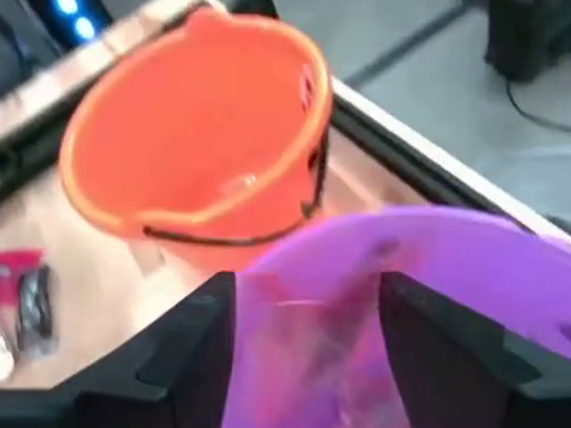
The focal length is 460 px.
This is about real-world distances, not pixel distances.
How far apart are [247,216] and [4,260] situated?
319 mm

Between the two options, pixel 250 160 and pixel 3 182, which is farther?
pixel 3 182

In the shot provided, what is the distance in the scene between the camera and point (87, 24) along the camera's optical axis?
5.976 ft

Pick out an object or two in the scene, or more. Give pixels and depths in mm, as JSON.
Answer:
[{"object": "blurred pink candy", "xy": [315, 342], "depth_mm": 245}]

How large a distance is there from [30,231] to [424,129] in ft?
4.16

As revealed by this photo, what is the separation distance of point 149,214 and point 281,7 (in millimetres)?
2085

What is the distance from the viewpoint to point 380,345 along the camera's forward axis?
0.27 meters

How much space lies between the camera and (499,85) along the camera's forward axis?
1492mm

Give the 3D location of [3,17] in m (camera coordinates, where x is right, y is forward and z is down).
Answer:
(-0.871, 1.399, -0.607)

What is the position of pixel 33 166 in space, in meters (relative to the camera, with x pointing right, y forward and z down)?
(-0.269, 0.485, -0.051)

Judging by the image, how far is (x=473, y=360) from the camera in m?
0.07

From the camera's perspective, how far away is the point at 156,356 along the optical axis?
0.07m

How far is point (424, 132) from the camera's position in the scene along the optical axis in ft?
4.80

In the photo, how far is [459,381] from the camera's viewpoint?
7.3 cm

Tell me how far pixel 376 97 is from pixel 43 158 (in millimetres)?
1305

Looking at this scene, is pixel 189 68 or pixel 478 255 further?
pixel 189 68

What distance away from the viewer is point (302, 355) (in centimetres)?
24.3

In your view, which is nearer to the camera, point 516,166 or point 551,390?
point 551,390
